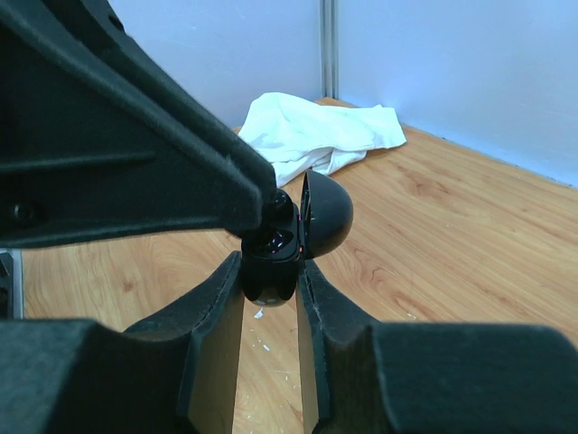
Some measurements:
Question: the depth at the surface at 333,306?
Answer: About 8.9cm

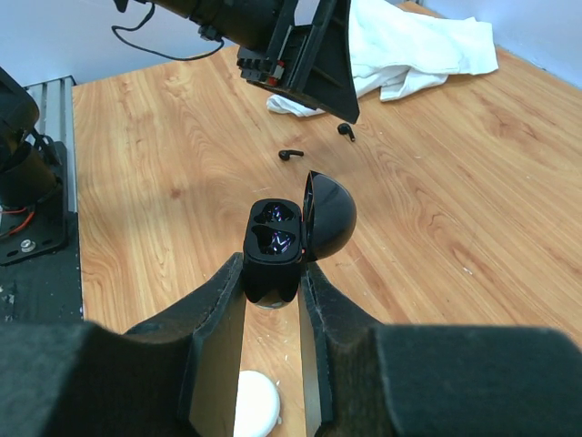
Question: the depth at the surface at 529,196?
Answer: About 39.2cm

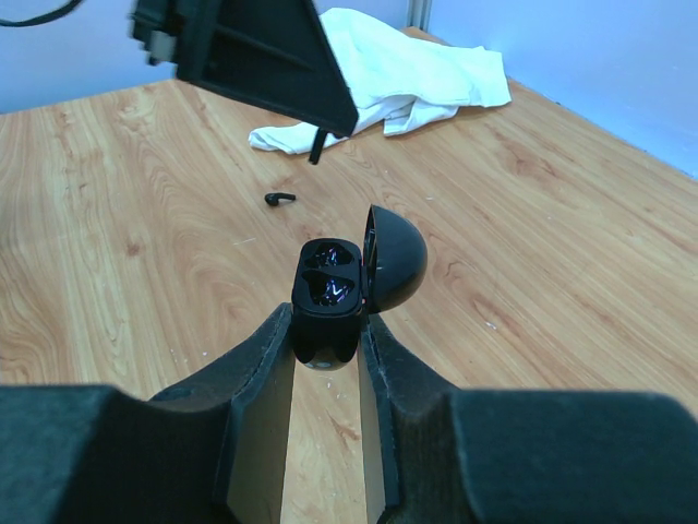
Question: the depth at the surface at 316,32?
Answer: About 18.5cm

